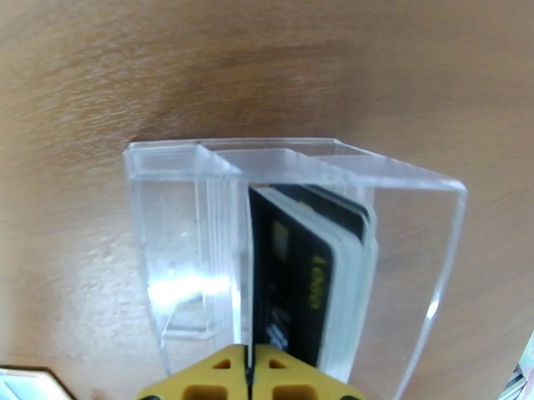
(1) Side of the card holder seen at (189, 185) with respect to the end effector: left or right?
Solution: left
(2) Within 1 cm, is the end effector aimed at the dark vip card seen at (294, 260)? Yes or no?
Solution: no
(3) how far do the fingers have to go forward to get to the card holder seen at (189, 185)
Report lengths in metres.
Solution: around 0.069 m
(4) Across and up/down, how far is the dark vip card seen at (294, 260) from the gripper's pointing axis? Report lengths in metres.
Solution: 0.008 m to the right, then 0.025 m up
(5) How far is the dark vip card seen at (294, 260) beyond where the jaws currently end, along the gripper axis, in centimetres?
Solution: around 1.5 cm
